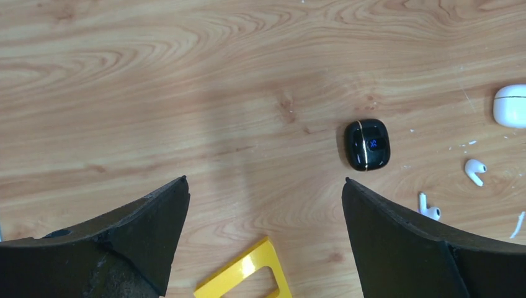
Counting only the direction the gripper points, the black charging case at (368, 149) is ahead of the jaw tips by 91mm.
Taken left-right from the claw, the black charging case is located 102mm right.
